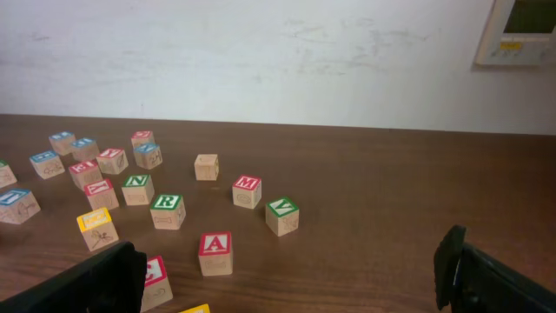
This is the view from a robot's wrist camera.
Query: To tow the cube near (20, 207) toward the nearer side edge of the picture, do you pull it right?
Result: no
Query: To crop this photo so the block near (215, 247) stays in but the cube near (20, 207) is cut off, which side should I trim from, right or left?
Result: left
Query: When listing objects in order starting from the image's right edge, does the block near (215, 247) come before or after the gripper?
Result: after
